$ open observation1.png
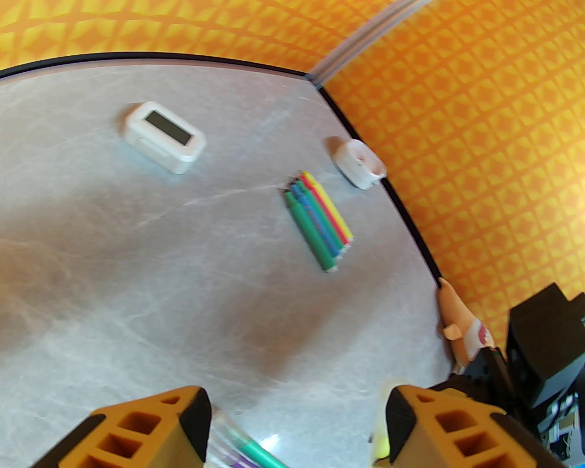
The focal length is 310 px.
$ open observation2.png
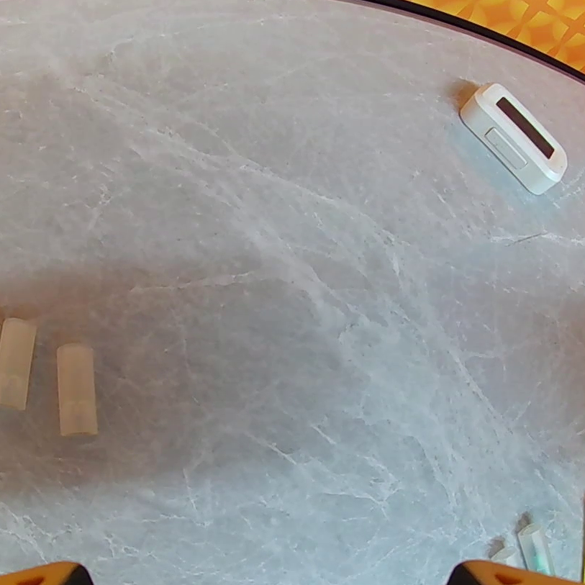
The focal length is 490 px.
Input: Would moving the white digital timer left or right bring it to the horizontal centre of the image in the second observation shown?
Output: Left.
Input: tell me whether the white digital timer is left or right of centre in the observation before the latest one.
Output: Left.
